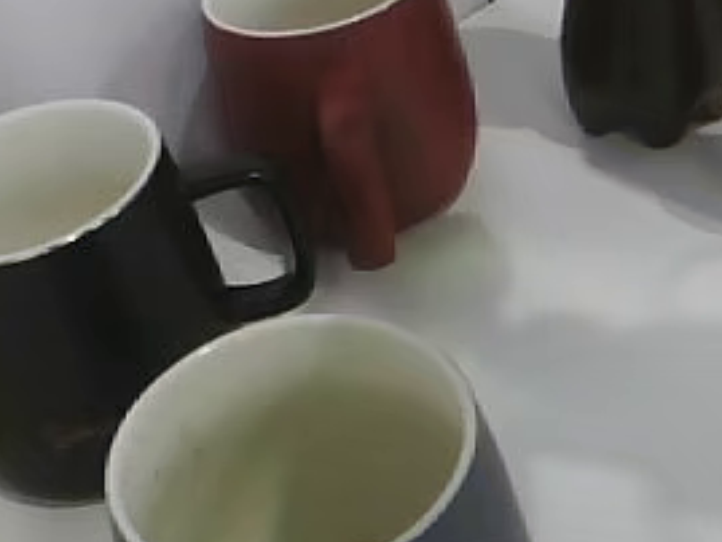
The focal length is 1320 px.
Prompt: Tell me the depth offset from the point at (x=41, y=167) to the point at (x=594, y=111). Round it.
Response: The point at (x=594, y=111) is farther by 3 inches.

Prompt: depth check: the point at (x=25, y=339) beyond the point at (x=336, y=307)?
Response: no

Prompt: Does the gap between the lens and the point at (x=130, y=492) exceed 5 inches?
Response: yes

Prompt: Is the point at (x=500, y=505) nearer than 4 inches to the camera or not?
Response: no

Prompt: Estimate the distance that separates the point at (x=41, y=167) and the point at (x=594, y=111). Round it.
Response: ~8 inches

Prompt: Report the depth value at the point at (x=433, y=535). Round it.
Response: 10 inches or so.

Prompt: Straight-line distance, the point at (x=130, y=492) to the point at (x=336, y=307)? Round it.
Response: Best guess: 7 inches.

